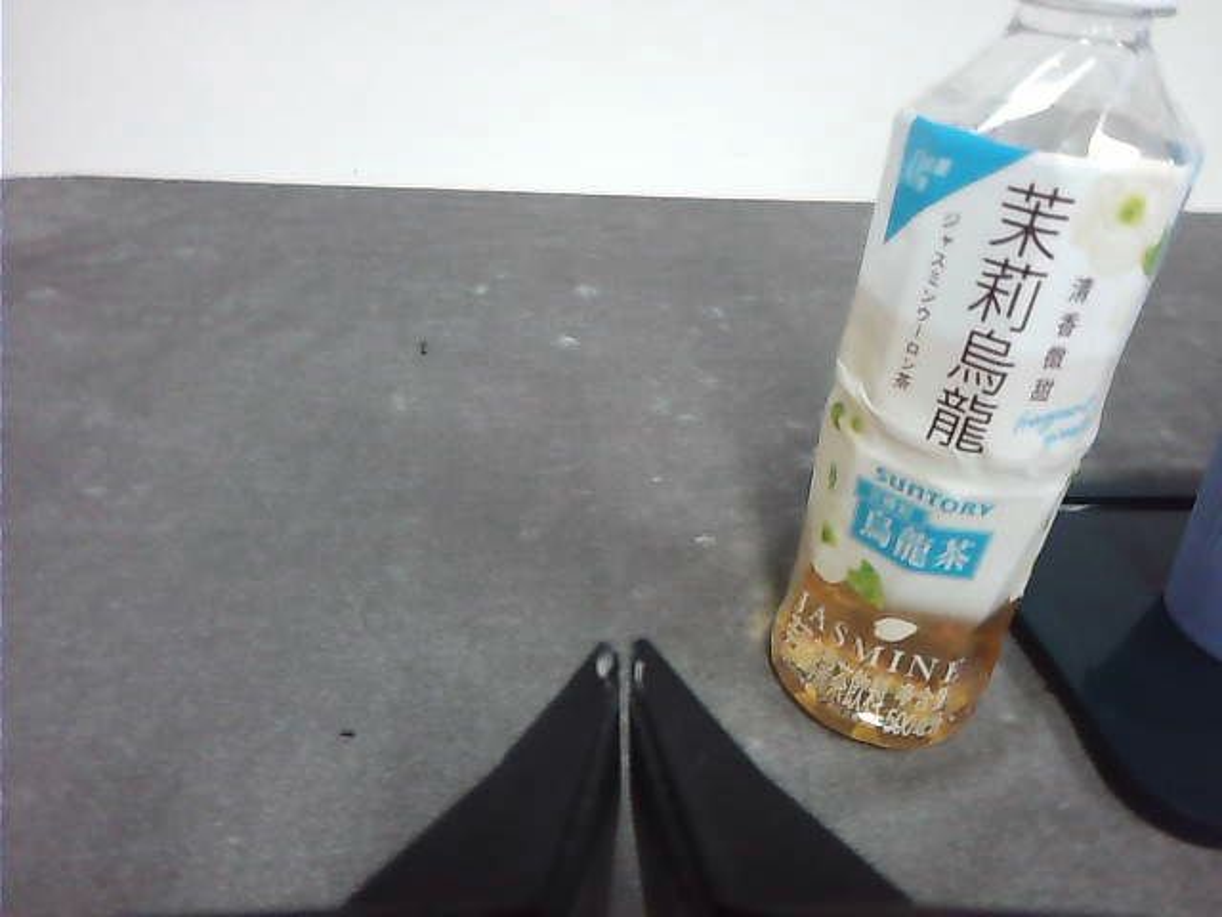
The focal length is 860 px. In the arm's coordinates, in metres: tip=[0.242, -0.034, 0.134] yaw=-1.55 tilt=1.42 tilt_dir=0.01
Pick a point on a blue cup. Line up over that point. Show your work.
Blue cup: pixel (1194, 591)
Where the gripper would land: below the image
Error right in the image ≈ 0.200 m
Error up in the image ≈ 0.146 m
Image right, in the arm's axes = (cos(yaw), sin(yaw)) = (cos(-1.55), sin(-1.55)) = (0.021, -1.000)
Image up, in the arm's axes = (-sin(yaw), cos(yaw)) = (1.000, 0.021)
Move = error right × image right + error up × image up = 0.200 × (0.021, -1.000) + 0.146 × (1.000, 0.021) = (0.150, -0.197) m
Goal = tip + move = (0.242, -0.034) + (0.150, -0.197) = (0.392, -0.231) m
Length of the move = √(0.150² + (-0.197)²) = 0.248 m
Lined up already (within 0.02 m)? 0.248 ≥ 0.02, so no
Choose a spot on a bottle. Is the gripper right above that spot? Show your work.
Bottle: pixel (1041, 170)
Where the gripper would land: below the image
Error right in the image ≈ 0.076 m
Error up in the image ≈ 0.079 m
Image right, in the arm's axes = (cos(yaw), sin(yaw)) = (cos(-1.55), sin(-1.55)) = (0.021, -1.000)
Image up, in the arm's axes = (-sin(yaw), cos(yaw)) = (1.000, 0.021)
Move = error right × image right + error up × image up = 0.076 × (0.021, -1.000) + 0.079 × (1.000, 0.021) = (0.081, -0.074) m
Goal = tip + move = (0.242, -0.034) + (0.081, -0.074) = (0.323, -0.108) m
Length of the move = √(0.081² + (-0.074)²) = 0.110 m
Lined up (within 0.02 m)? 0.110 ≥ 0.02, so no
